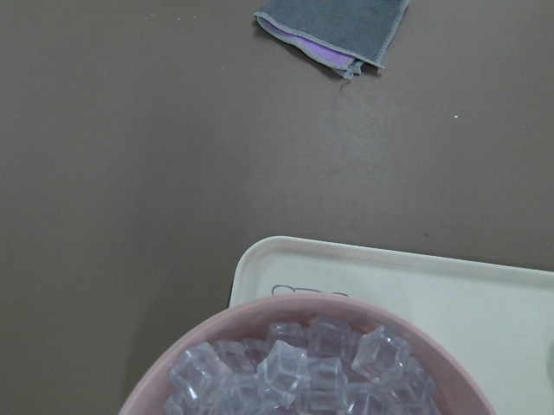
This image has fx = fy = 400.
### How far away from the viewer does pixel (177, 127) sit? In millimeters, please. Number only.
366

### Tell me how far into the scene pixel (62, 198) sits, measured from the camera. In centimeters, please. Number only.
33.9

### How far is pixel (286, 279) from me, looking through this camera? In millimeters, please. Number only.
314

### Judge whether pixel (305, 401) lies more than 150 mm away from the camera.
yes

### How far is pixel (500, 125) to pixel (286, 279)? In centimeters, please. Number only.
24.7

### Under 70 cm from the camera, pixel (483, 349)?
yes

